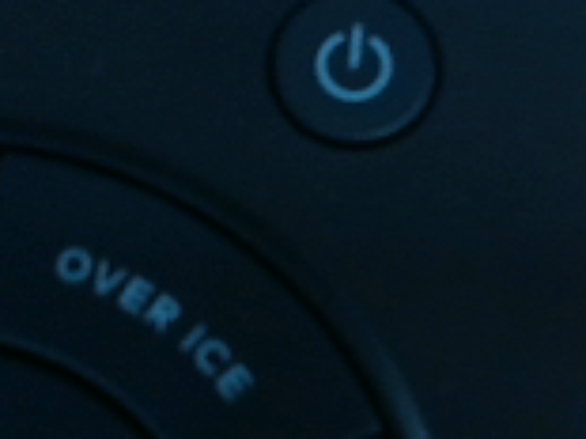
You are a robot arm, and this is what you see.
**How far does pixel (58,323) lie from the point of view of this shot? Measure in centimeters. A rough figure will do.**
8cm

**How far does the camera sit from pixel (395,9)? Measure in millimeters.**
86mm

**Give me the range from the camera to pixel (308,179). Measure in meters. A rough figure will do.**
0.08m

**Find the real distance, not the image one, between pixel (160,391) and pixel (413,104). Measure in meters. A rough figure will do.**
0.03m

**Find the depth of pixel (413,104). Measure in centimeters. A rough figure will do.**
8cm

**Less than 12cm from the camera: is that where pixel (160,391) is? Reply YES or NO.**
YES

